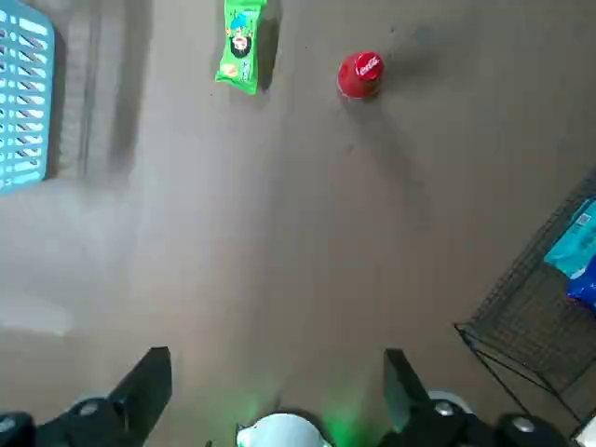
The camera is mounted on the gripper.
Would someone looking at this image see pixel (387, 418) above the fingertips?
No.

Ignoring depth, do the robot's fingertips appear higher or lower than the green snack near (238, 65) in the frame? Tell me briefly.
In the frame, the robot's fingertips appear lower than the green snack near (238, 65).

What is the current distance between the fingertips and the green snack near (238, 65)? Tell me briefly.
The green snack near (238, 65) is 43.6 cm away.

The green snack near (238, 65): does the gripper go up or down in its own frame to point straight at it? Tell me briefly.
The gripper should go up.

